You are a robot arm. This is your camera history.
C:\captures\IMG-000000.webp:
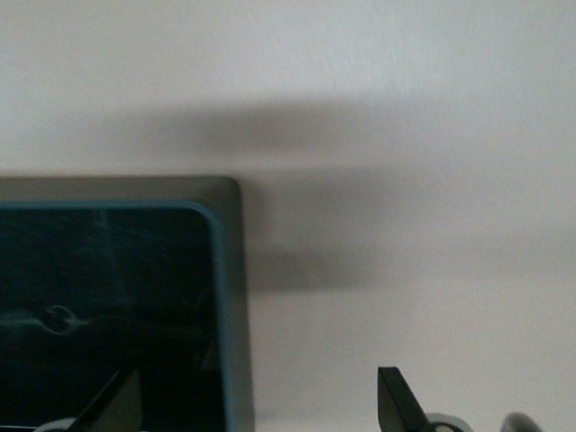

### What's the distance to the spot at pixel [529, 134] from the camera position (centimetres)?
24.9 cm

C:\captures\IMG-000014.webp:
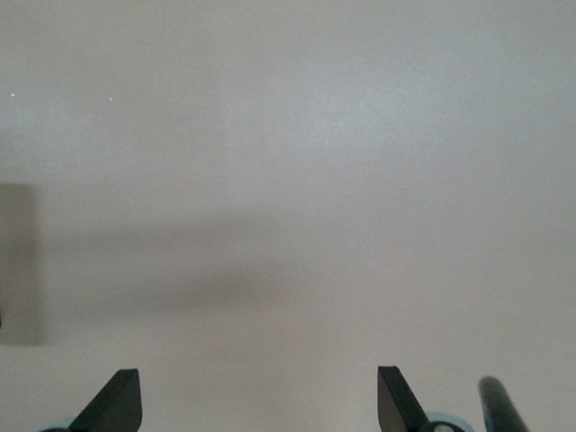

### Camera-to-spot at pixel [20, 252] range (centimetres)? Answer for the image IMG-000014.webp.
59.0 cm

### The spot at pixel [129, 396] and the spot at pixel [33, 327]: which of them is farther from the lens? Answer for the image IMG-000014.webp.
The spot at pixel [33, 327]

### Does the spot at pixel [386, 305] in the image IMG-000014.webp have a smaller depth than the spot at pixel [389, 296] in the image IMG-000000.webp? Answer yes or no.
No

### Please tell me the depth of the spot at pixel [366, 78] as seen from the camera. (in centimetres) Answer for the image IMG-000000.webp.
24.7 cm

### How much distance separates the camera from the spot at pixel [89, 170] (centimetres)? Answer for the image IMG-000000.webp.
27.6 cm

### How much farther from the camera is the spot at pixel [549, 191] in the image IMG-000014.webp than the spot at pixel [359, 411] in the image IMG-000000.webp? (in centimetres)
26.6 cm

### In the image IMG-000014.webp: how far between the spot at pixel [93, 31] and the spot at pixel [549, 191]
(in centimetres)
68.0 cm

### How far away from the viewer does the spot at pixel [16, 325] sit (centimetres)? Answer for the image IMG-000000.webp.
31.2 cm

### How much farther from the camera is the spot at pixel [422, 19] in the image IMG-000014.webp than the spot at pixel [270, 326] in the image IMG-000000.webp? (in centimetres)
25.2 cm

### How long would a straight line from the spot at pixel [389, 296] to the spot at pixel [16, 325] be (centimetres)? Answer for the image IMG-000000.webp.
29.0 cm

